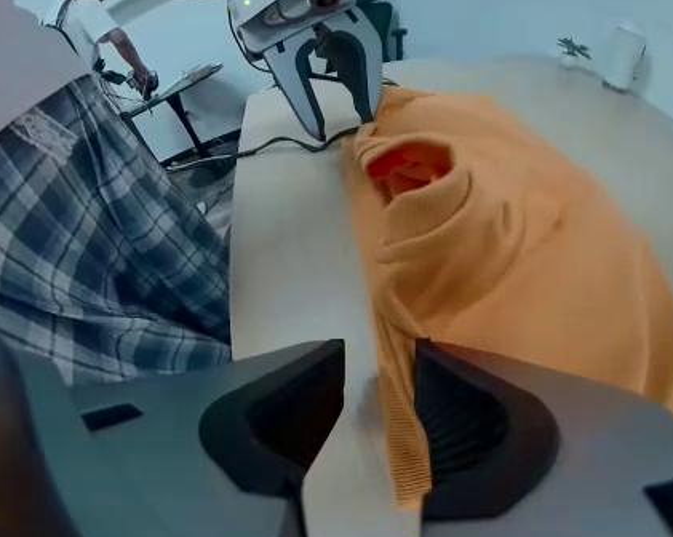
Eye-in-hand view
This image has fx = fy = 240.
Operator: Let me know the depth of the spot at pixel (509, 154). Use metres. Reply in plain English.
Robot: It's roughly 0.191 m from the lens.
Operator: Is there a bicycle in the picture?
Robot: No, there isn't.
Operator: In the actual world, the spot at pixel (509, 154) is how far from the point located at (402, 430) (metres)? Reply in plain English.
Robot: My estimate is 0.260 m.
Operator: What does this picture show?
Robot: An orange garment with ribbed edging lies on a pale table between two robot grippers, with a person in plaid clothing standing beside the table.
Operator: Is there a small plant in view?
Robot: Yes, there is.
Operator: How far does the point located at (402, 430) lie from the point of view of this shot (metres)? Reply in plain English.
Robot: Somewhere near 0.127 m.
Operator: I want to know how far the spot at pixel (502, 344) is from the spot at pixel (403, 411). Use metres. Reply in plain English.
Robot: 0.071 m or so.
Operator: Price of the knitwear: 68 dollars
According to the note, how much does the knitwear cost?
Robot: 68 dollars
